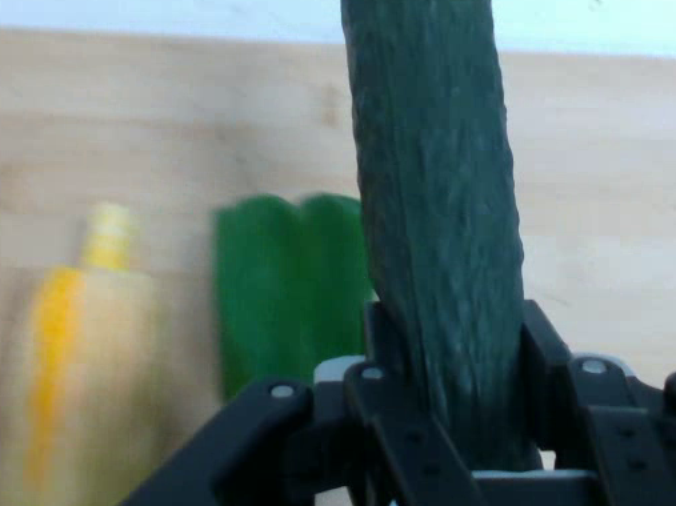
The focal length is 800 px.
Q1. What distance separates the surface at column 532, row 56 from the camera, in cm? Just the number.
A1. 39.4

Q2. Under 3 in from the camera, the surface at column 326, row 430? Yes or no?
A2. No

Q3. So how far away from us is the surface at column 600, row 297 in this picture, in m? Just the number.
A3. 0.351

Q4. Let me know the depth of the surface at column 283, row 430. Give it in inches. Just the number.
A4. 5.3

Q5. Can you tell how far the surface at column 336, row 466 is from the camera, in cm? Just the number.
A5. 14.6

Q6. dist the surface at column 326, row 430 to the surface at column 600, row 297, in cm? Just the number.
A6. 24.0

